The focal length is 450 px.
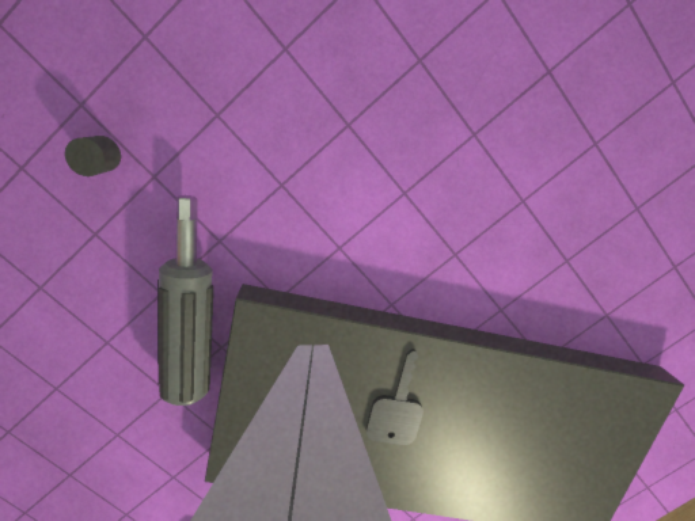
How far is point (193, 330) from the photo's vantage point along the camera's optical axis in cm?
21.3

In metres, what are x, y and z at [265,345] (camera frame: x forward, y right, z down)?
(0.222, -0.041, 0.042)

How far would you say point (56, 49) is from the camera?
19.3 cm

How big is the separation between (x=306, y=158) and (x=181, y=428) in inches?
6.75

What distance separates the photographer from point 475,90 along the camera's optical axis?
207 mm

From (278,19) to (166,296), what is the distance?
0.133m

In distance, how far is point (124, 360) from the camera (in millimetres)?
243

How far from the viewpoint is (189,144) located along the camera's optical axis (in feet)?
0.685

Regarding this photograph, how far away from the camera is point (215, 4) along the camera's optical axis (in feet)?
0.626

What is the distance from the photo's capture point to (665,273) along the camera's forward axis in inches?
9.51

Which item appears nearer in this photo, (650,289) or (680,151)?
(680,151)

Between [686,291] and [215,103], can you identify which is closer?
[215,103]

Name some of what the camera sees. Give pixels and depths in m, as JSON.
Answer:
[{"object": "cap", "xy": [92, 155], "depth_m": 0.192}, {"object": "key", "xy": [397, 411], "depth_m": 0.234}, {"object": "screwdriver", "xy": [185, 315], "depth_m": 0.208}, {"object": "box", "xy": [475, 402], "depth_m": 0.239}]

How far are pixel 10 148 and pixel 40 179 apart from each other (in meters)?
0.018

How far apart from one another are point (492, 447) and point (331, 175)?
0.567ft

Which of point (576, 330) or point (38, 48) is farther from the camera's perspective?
point (576, 330)

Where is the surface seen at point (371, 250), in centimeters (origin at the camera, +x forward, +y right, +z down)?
(23.0, 1.2, -0.5)

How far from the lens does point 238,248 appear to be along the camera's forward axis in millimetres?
226
